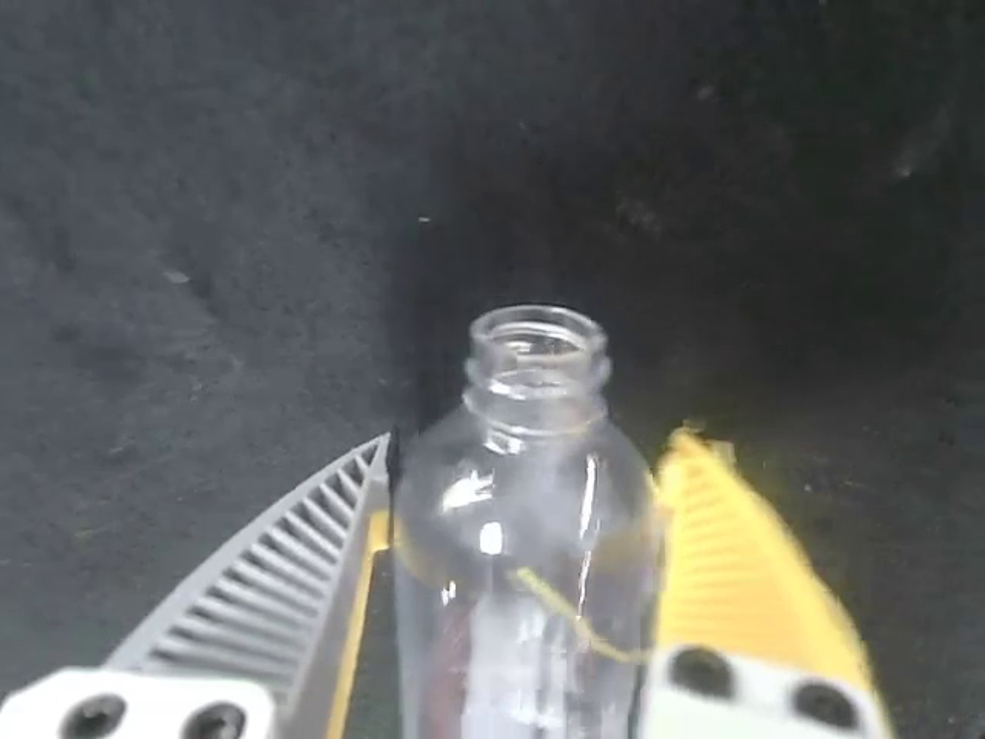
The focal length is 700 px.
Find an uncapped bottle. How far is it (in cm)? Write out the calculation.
Pixel: (531, 479)
Edges: (393, 521), (659, 521)
Span in the image = 659 - 393 = 266 px
Physical span ~ 4.3 cm
Depth = focal length * physical span / span in the image = 700 * 4.3 / 266 = 11.3 cm
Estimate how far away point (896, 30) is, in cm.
10.0
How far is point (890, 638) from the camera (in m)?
0.14
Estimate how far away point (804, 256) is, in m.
0.12
